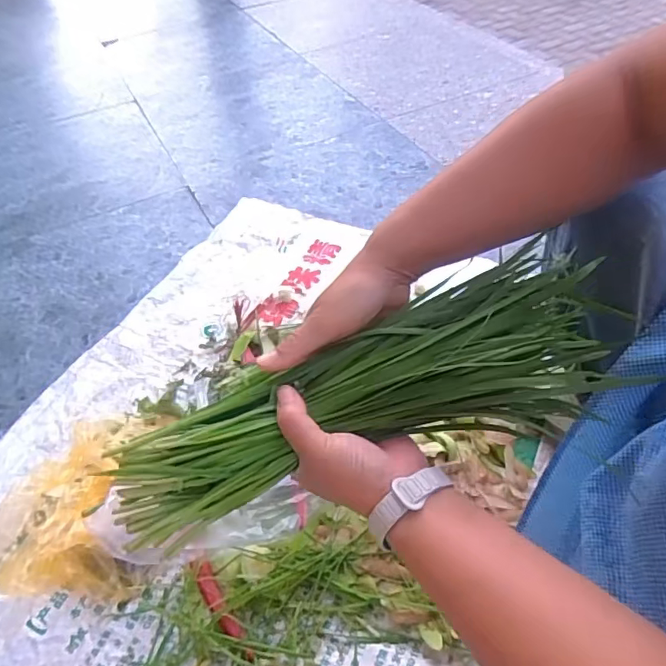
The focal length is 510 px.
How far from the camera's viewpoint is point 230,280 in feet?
3.447

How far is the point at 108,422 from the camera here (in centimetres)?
85.6

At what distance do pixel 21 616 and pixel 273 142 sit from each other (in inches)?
45.11

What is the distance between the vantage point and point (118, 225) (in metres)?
1.192

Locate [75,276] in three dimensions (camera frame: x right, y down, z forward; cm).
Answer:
(-54.2, -12.0, 109.8)

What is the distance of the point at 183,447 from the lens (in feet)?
1.203

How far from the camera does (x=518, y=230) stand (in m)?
0.386

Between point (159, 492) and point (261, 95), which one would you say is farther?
point (261, 95)

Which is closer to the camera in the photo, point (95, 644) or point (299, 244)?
point (95, 644)

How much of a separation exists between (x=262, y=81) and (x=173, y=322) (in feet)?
3.262

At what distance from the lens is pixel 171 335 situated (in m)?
0.972

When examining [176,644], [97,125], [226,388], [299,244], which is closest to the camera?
[176,644]

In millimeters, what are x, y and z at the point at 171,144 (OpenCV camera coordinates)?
(-440, -516, 1407)

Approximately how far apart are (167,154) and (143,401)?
2.581ft

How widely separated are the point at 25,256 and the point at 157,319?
39.4cm

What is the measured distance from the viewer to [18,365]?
0.956m

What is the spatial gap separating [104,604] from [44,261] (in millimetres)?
751

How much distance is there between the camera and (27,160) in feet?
4.550

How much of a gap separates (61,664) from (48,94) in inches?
63.97

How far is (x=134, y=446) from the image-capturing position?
1.216ft

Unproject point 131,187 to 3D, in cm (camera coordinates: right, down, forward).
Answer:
(-50.2, -36.5, 129.2)

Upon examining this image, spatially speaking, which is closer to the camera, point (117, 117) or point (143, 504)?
point (143, 504)

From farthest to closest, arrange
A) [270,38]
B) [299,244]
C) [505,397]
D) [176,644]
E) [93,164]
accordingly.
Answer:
1. [270,38]
2. [93,164]
3. [299,244]
4. [176,644]
5. [505,397]
